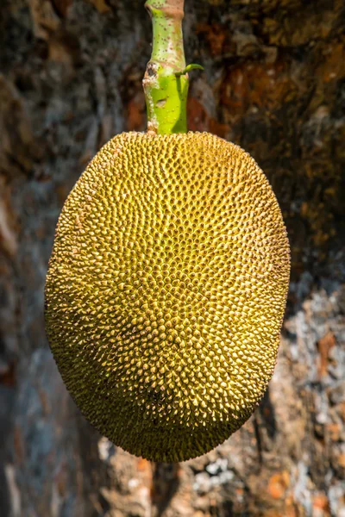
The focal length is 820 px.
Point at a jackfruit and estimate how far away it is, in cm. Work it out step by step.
Position in the image: (167, 292)
Edges: (159, 460), (178, 134)
Span in pixels = sqrt((178 - 159)^2 + (460 - 134)^2) = 327 px
Real span ≈ 35.0 cm
Depth = focal length * real span / span in pixels = 820 * 35.0 / 327 = 87.8 cm
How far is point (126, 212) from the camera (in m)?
0.885
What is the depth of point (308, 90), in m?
1.135
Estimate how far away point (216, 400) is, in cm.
85.9
